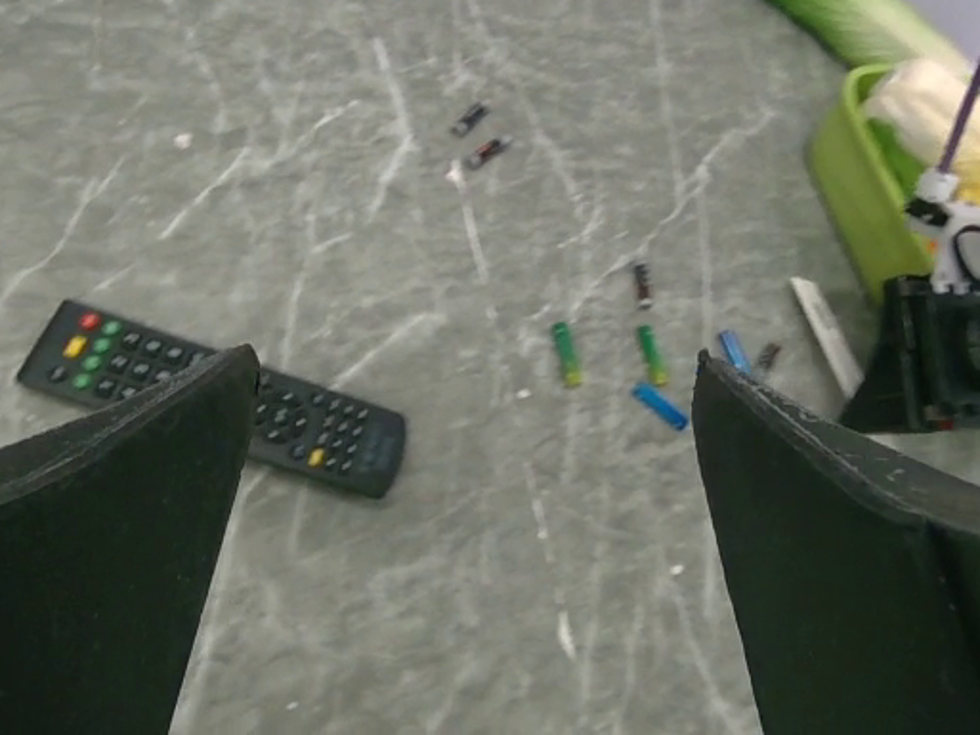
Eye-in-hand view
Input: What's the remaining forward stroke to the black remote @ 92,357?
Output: 11.6 centimetres
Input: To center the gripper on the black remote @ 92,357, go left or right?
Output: left
